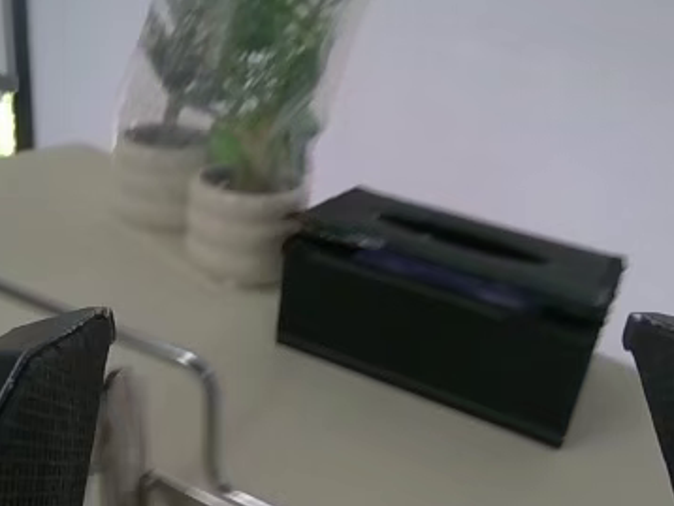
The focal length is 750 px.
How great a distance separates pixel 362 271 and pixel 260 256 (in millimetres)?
137

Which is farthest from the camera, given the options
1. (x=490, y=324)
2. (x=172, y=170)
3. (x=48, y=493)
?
(x=172, y=170)

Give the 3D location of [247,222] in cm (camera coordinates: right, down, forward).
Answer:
(-7.0, -2.3, 57.7)

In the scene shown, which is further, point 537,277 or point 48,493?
point 537,277

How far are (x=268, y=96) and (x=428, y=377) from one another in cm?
25.6

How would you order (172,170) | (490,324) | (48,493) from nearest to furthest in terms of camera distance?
(48,493)
(490,324)
(172,170)

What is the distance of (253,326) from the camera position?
542 mm

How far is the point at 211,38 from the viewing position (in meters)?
0.544

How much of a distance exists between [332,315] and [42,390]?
0.426 m

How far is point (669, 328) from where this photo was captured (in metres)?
0.096

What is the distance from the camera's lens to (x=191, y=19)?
565 millimetres

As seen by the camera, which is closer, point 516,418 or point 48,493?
point 48,493

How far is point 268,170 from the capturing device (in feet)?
1.994

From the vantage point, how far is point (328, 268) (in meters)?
0.487

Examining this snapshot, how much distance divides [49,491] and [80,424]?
0.012 metres

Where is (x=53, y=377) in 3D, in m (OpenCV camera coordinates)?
(-0.030, 0.013, 0.077)

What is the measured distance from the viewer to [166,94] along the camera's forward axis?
60.8cm

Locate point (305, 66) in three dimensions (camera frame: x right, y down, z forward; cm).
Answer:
(-2.6, -15.0, 60.7)

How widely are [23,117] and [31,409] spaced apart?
1163 mm

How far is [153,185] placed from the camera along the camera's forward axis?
0.634 m

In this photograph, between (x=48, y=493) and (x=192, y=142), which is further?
(x=192, y=142)

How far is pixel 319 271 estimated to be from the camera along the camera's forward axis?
0.491 meters
